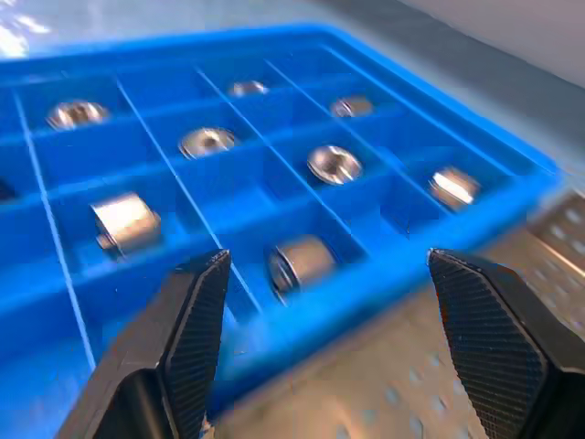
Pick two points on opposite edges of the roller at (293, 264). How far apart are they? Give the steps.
Actual span: about 3.3 cm
Edge pixels: (269, 278), (327, 247)
Span in the image = sqrt((327 - 269)^2 + (278 - 247)^2) = 66 px
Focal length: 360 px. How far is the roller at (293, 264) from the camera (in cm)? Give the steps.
Distance from the camera = focal length * actual span / span in the image = 360 * 3.3 / 66 = 18.0 cm
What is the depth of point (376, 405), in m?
0.155
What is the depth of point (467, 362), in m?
0.083
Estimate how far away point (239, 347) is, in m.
0.113
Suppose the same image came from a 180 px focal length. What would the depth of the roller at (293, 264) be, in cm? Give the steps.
Distance from the camera = focal length * actual span / span in the image = 180 * 3.3 / 66 = 9.0 cm
